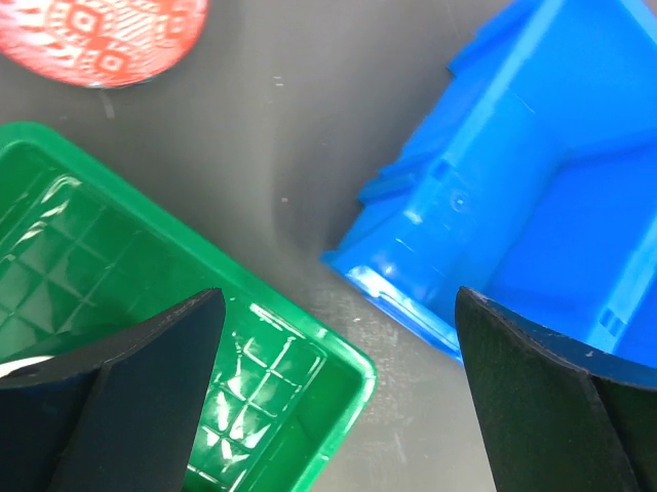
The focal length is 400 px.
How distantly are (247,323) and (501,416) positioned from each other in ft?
0.679

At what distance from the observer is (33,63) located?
0.707ft

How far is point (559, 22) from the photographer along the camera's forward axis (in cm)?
26.8

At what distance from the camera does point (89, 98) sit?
0.839ft

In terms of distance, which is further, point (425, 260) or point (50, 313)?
point (425, 260)

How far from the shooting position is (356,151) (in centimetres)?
30.9

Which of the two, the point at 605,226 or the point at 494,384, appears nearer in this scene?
the point at 494,384

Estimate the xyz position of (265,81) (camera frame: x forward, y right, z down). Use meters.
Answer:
(0.288, -0.049, -0.119)

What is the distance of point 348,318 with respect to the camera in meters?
0.308

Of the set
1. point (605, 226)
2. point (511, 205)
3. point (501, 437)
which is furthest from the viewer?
point (511, 205)

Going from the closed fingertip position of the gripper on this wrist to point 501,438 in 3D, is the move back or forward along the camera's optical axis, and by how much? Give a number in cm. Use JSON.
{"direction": "back", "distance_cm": 4.3}

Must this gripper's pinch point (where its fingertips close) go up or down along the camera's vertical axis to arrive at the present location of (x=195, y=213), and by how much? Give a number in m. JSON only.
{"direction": "up", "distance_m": 0.042}

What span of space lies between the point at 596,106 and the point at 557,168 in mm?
64

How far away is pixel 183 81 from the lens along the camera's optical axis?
0.272 meters

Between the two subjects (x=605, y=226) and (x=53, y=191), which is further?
(x=605, y=226)

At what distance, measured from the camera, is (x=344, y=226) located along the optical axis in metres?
0.306

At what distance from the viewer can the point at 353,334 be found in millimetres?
309

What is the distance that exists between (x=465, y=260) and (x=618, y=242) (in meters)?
0.108

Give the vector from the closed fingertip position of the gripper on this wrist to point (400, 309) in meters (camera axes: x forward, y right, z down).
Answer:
(0.112, 0.043, 0.022)

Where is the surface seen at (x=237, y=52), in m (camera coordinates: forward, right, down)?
(0.282, -0.068, -0.138)

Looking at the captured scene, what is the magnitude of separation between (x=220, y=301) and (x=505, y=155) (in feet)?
0.951

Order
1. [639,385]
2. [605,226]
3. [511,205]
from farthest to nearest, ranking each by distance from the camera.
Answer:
1. [511,205]
2. [605,226]
3. [639,385]

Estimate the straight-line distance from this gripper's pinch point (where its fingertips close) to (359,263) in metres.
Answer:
0.088

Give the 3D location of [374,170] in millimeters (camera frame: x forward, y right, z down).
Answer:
(313, 31, -59)

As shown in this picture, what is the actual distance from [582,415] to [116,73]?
0.927 ft

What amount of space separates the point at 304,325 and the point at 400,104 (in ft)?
0.636

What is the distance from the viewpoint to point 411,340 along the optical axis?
32.4 cm
